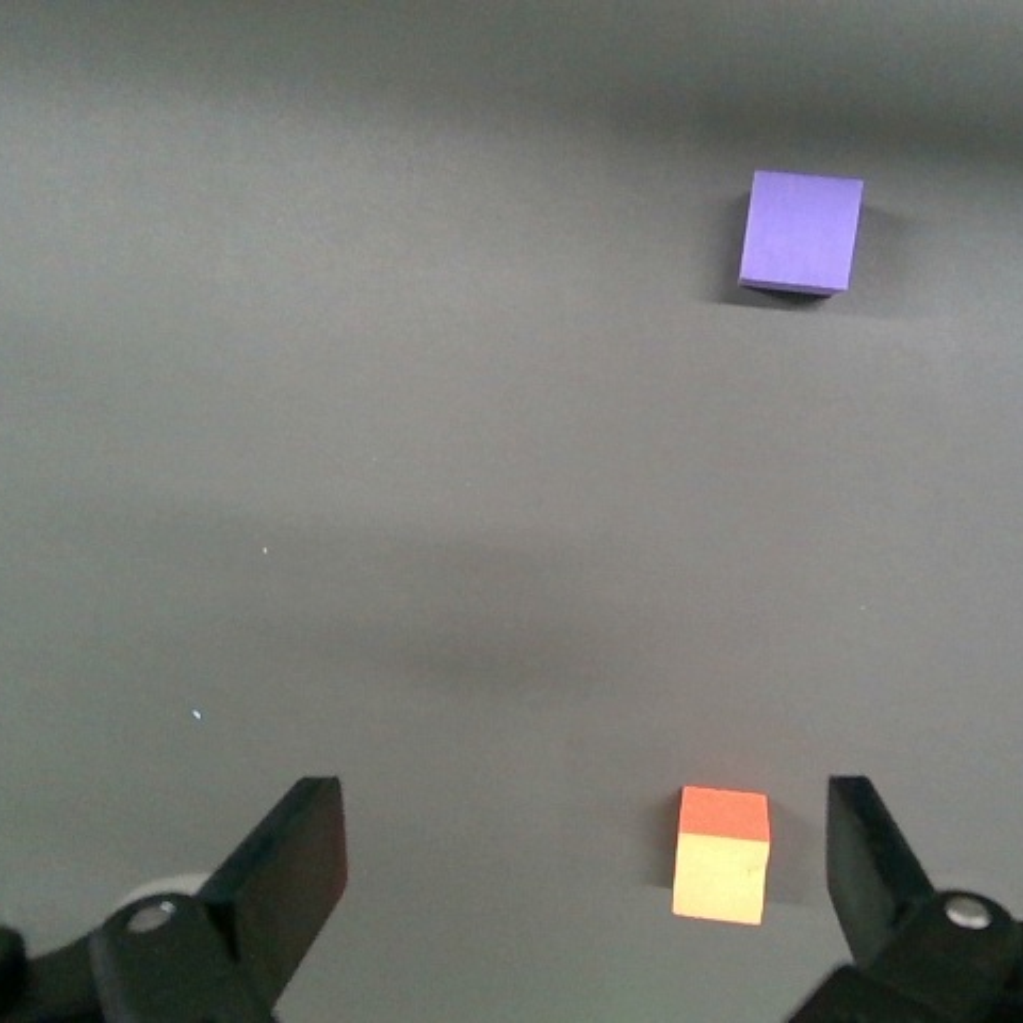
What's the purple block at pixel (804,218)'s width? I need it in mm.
60
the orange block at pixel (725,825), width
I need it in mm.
59
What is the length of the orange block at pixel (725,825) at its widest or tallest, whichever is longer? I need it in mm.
83
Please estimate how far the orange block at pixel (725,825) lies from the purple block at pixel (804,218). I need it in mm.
391
